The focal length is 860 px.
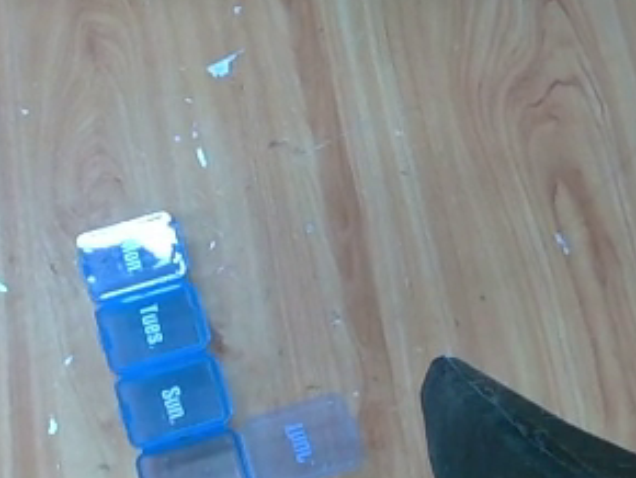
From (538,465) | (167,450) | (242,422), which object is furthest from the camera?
(242,422)

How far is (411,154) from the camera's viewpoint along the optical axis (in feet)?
1.202

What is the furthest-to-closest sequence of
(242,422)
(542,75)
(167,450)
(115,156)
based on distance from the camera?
(542,75) → (115,156) → (242,422) → (167,450)

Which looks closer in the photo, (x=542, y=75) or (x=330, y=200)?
(x=330, y=200)

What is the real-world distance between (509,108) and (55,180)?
0.194 meters

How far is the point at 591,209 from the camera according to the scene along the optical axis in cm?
36.8

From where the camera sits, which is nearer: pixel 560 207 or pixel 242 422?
pixel 242 422

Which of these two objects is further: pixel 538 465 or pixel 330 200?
pixel 330 200

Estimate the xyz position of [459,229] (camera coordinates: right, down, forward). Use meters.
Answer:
(0.057, -0.004, 0.360)

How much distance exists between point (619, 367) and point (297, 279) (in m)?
0.132

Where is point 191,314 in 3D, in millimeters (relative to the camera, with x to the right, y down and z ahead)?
(-48, 28, 317)

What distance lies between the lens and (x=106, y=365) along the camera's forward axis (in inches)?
12.99

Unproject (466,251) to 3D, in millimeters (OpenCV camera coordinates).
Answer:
(59, 5, 358)

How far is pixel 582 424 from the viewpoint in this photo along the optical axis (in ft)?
1.130

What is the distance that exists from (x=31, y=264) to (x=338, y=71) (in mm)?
154

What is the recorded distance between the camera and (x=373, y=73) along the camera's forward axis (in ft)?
1.228

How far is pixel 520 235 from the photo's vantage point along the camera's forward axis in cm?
36.2

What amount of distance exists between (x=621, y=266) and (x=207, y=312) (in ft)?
0.555

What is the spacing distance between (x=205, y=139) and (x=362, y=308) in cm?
9.6

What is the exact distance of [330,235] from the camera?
0.353 meters

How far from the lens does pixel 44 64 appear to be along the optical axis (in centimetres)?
36.0

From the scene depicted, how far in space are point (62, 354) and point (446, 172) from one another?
174 millimetres

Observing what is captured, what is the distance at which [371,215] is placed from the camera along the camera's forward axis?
0.358m
